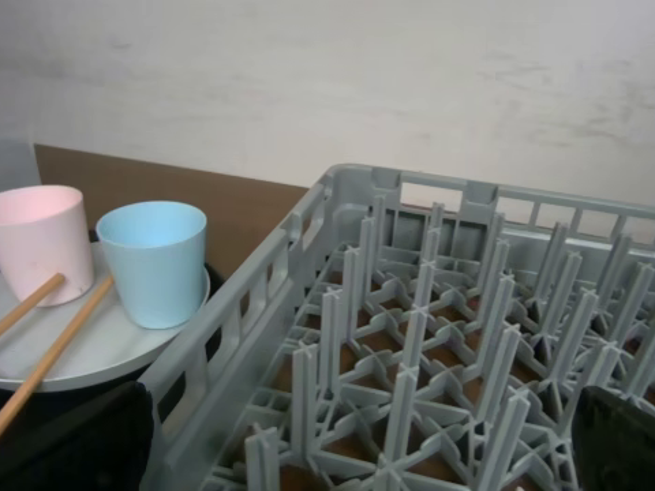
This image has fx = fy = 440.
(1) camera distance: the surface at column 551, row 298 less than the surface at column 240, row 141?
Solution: Yes
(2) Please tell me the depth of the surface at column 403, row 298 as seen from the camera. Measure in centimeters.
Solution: Approx. 39.8 centimeters
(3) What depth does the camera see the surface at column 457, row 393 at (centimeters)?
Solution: Approx. 29.9 centimeters
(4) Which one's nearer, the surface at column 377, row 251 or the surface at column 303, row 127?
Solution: The surface at column 377, row 251
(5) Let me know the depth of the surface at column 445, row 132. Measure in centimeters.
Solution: Approx. 58.2 centimeters
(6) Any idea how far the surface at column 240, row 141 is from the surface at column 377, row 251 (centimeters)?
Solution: Approx. 33.7 centimeters
